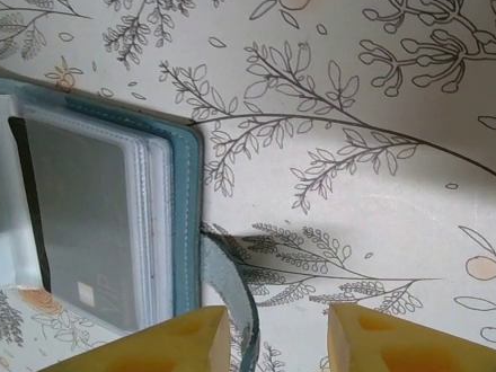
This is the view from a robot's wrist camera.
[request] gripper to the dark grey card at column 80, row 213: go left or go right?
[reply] left
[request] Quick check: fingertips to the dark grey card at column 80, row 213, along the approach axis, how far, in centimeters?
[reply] 7.4 centimeters
